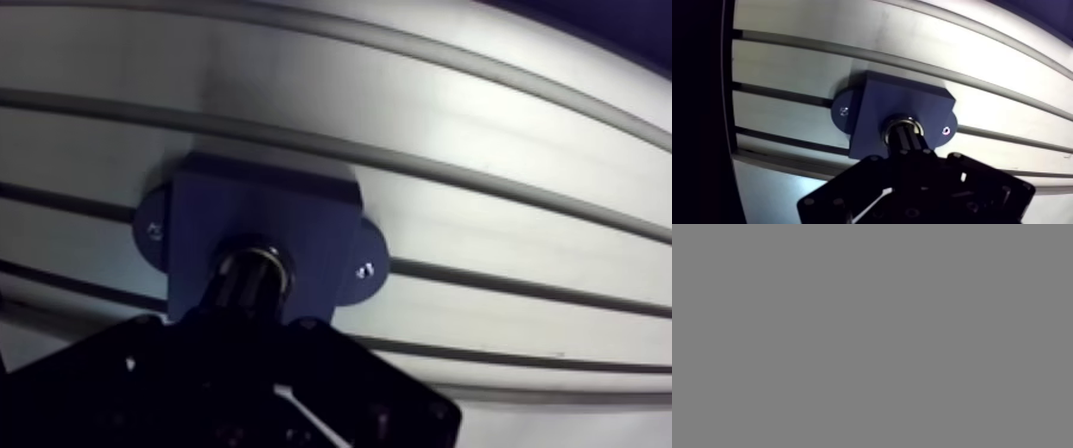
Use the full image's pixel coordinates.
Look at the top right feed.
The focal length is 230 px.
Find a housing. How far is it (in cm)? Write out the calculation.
Position in the image: (872, 107)
Endpoints: (832, 118), (954, 106)
Span in pixels = sqrt((954 - 832)^2 + (118 - 106)^2) = 123 px
True span ≈ 10.4 cm
Distance = focal length * true span / span in pixels = 230 * 10.4 / 123 = 19.4 cm
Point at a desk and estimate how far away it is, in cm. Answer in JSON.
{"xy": [785, 62], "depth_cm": 18.4}
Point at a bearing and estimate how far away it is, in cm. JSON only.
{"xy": [900, 120], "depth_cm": 17.8}
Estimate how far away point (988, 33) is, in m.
0.177
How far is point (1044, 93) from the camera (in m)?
0.199
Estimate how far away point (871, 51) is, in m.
0.186
